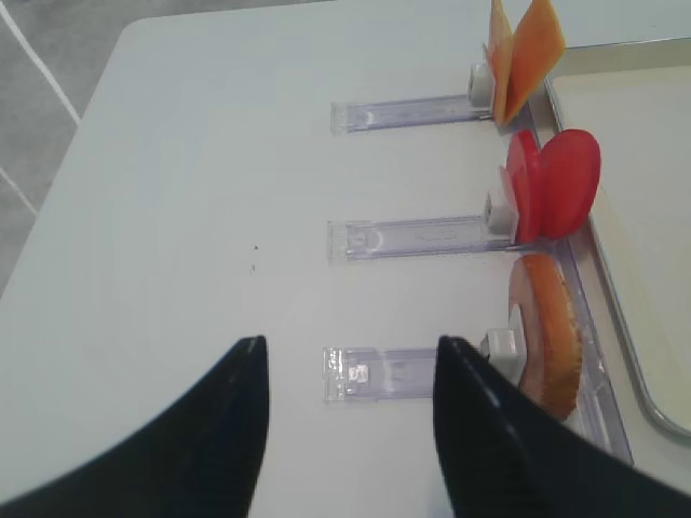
pixel (604,207) distance from lens = 42.5cm
distance pixel (604,207) to pixel (138,186) = 41.4cm
far object pixel (241,327) vs pixel (151,24) = Pixel (151,24)
further back: pixel (138,186) or pixel (543,221) = Pixel (138,186)
